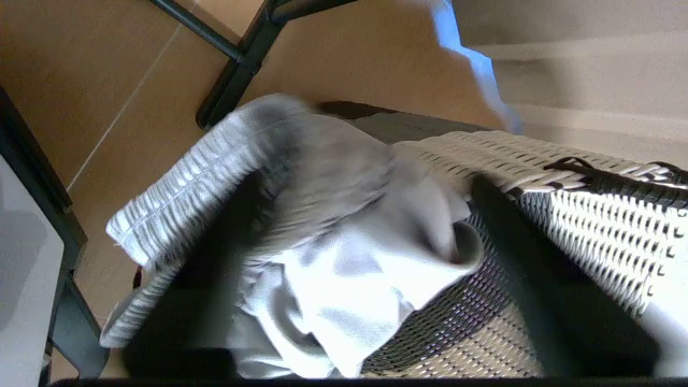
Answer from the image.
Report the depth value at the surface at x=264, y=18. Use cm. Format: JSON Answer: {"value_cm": 51}
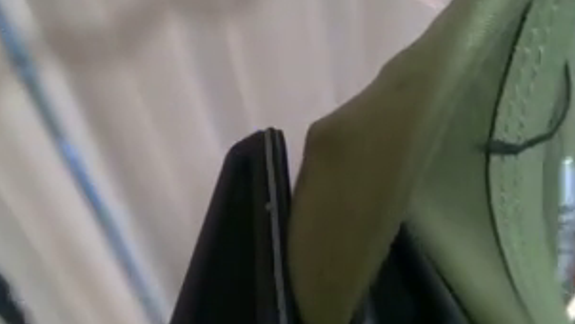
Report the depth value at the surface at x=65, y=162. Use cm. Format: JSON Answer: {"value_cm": 83}
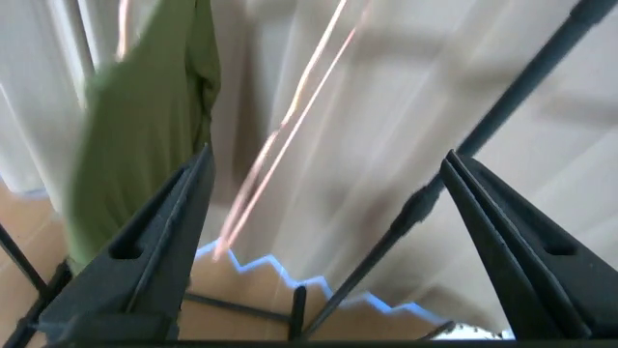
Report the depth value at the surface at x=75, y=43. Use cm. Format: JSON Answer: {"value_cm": 59}
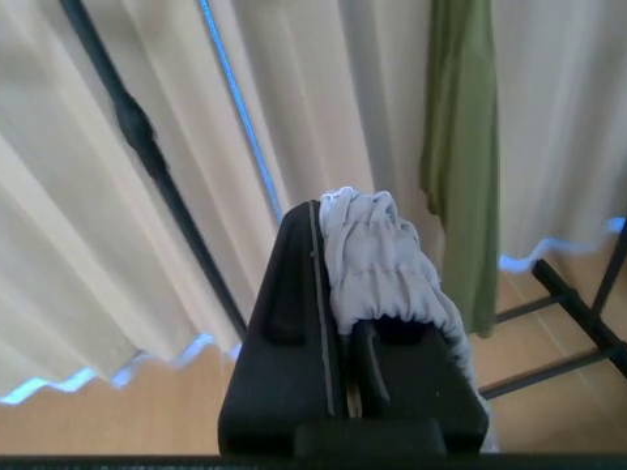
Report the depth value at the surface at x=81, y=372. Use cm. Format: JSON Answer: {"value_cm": 120}
